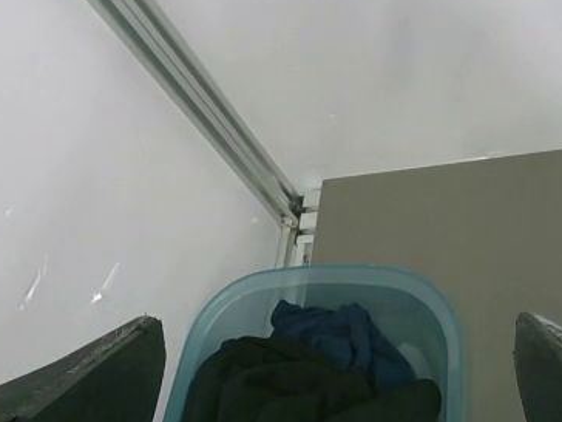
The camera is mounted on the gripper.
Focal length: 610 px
Input: If we want the gripper closer to the blue bin @ (411, 313), do we nudge it right or left?
Output: right
Input: Is a 0.09 m forward movement of the gripper going to overshoot the blue bin @ (411, 313) with the fingertips? Reply YES or NO.
Output: NO
